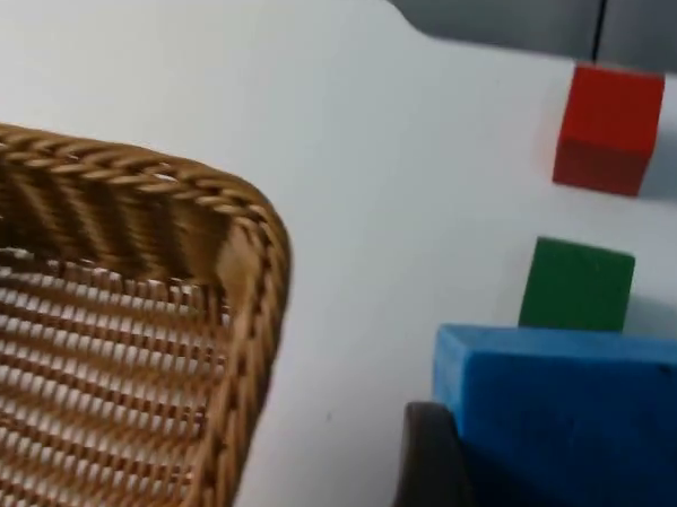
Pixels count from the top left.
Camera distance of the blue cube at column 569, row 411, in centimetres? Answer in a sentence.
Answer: Seen from the camera, the blue cube at column 569, row 411 lies at a depth of 10.2 centimetres.
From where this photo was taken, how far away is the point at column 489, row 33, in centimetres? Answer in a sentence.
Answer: The point at column 489, row 33 sits 58.6 centimetres from the camera.
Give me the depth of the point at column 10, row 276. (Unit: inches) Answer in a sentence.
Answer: Relative to the camera, the point at column 10, row 276 sits at a depth of 16.5 inches.
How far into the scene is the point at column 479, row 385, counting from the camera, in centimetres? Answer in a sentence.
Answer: The estimated depth of the point at column 479, row 385 from the camera is 10.4 centimetres.
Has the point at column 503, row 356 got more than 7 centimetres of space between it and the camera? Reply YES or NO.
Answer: YES
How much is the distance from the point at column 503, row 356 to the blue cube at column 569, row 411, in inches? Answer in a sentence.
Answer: The distance of the point at column 503, row 356 from the blue cube at column 569, row 411 is about 0.5 inches.
